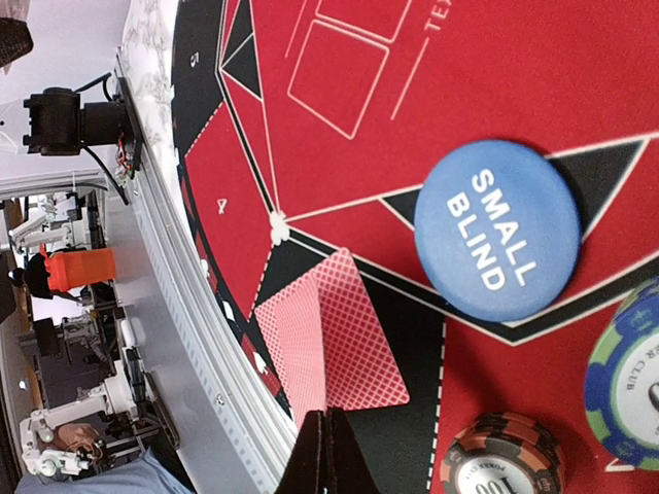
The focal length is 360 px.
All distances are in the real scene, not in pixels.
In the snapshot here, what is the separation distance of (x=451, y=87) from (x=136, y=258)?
19.70 inches

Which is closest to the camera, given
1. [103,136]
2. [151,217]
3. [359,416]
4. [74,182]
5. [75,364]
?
[359,416]

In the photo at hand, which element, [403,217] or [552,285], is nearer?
[552,285]

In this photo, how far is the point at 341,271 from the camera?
0.446ft

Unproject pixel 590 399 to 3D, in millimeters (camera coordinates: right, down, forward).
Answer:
(55, 32, 53)

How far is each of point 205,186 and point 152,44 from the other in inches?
9.17

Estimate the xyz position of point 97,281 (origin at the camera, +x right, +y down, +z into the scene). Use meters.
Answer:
(-0.526, 0.088, 0.721)

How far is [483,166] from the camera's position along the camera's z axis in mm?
84

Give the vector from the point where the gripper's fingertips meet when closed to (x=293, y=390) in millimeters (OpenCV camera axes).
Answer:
(-15, 25, 82)

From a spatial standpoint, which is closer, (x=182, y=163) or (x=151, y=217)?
(x=182, y=163)

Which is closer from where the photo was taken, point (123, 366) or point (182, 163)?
point (182, 163)

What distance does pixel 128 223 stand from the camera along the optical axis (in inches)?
19.57

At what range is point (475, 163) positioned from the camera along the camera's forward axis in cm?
8.6

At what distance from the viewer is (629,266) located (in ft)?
0.198

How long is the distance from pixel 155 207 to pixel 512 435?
14.07 inches

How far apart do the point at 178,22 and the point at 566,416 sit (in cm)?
34.8

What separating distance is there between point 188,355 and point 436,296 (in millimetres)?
300

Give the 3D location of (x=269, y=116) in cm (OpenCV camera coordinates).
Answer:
(-2.4, -6.0, 15.9)

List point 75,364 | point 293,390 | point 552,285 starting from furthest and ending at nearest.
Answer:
point 75,364, point 293,390, point 552,285

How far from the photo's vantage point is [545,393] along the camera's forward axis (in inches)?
3.11

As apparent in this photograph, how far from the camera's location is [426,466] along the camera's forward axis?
0.373 feet

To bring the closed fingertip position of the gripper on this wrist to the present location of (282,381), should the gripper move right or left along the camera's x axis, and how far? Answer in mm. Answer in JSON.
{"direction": "left", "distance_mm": 22}

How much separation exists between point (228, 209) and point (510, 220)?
161 mm

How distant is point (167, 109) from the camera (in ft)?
0.944

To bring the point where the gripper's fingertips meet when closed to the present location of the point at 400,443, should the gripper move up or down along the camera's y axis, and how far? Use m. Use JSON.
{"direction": "down", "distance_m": 0.027}

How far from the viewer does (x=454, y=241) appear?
0.094m

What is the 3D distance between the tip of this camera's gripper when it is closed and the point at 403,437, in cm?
4.8
